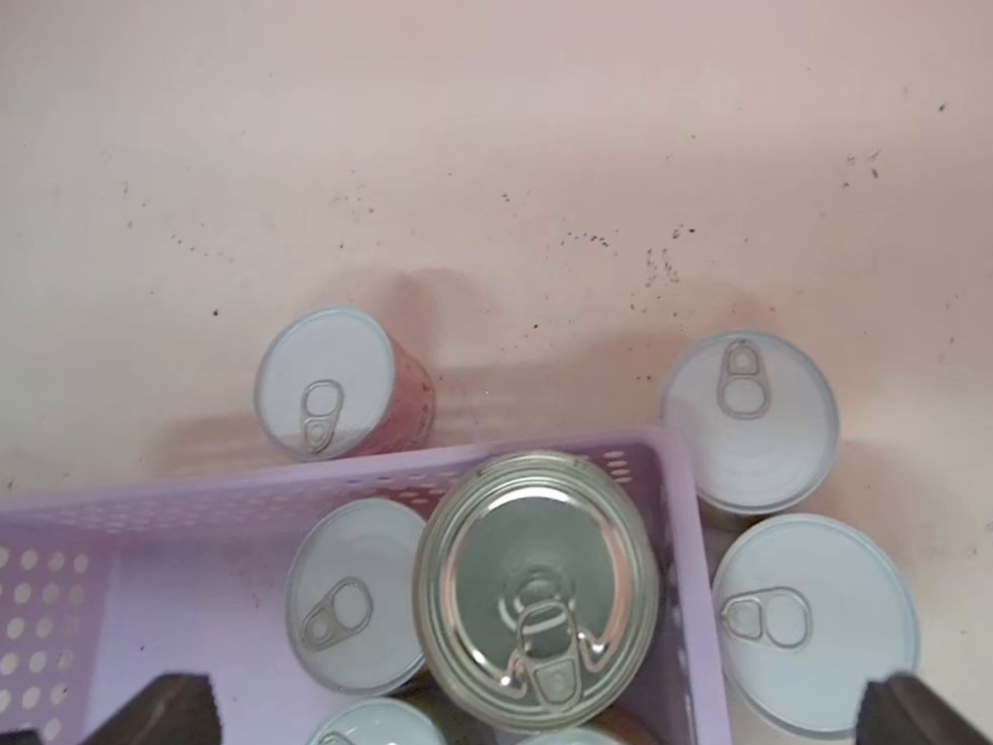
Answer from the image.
The small can seen at (537, 577) has a width of 9 centimeters.
